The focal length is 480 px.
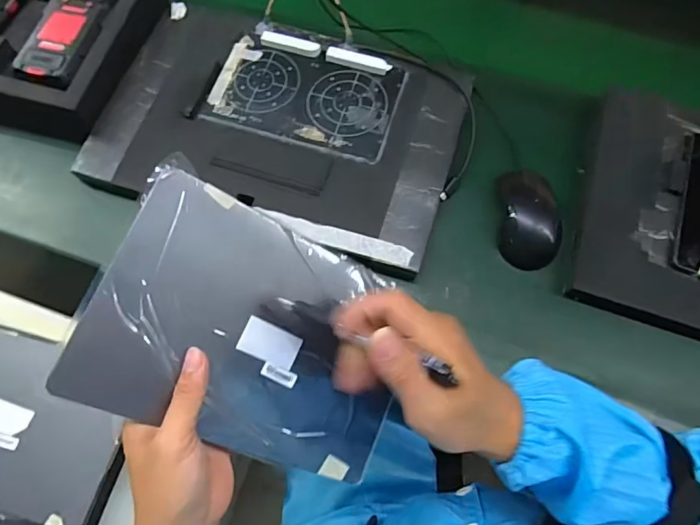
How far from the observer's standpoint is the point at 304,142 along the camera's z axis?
519 mm

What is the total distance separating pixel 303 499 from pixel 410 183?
1.288ft

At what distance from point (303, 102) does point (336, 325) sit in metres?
0.318

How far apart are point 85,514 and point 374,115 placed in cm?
51.8

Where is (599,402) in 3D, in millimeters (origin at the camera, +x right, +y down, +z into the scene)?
(180, 101, 352)

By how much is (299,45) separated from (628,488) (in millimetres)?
527

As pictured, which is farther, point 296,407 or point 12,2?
point 12,2

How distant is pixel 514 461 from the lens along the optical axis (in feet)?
1.067

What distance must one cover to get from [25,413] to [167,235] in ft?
1.142

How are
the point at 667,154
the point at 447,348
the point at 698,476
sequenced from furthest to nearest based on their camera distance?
the point at 667,154
the point at 698,476
the point at 447,348

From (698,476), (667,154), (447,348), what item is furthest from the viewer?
(667,154)

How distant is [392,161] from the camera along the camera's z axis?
51.3 centimetres

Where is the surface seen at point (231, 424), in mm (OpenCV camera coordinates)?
(-88, 119, 358)

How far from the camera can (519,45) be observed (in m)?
0.652

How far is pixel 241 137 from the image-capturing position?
521 millimetres

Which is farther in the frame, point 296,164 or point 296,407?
point 296,164

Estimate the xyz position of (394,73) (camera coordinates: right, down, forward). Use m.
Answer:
(0.051, -0.220, 0.549)

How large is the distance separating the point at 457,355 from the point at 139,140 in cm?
42.2

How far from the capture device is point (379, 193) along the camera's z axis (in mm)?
503

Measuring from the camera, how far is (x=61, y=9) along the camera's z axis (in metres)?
0.534

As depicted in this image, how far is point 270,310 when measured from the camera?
0.374 metres

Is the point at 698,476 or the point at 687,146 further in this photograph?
the point at 687,146

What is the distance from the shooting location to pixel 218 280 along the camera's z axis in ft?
1.165
